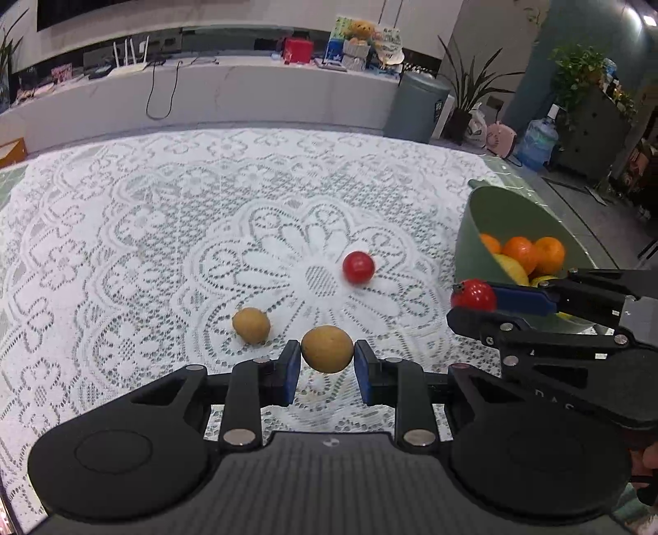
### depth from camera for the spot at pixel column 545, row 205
I'd estimate 53.8 cm.

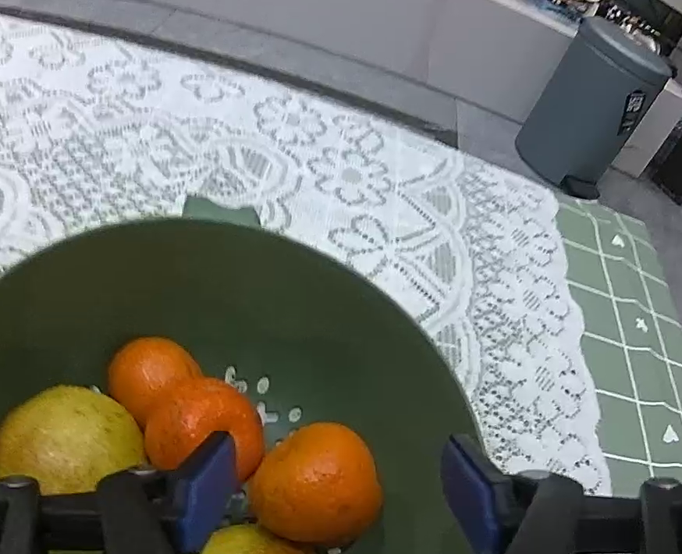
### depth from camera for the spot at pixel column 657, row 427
I'd estimate 35.3 cm.

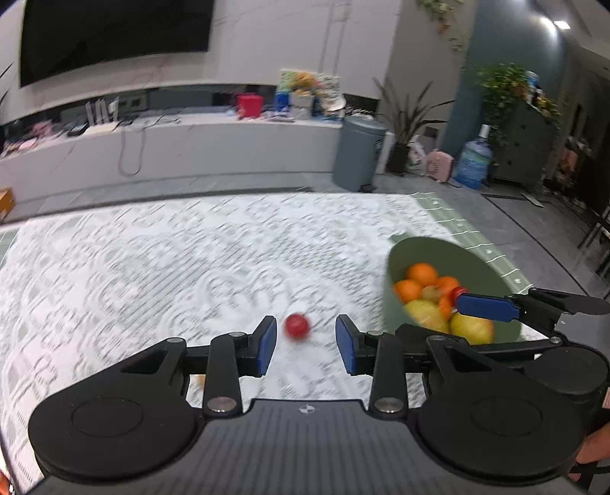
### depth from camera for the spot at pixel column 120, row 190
I'd estimate 126.0 cm.

